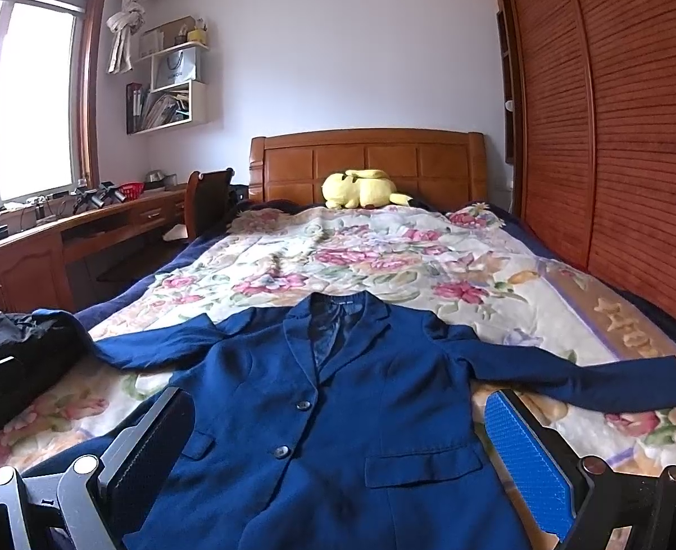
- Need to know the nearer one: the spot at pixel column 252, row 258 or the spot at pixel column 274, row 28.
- the spot at pixel column 252, row 258
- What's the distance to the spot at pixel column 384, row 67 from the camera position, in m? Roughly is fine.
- 1.8 metres
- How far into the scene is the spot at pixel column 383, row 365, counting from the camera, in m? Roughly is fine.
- 0.5 metres
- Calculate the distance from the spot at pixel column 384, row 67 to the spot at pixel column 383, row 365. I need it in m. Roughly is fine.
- 1.9 metres
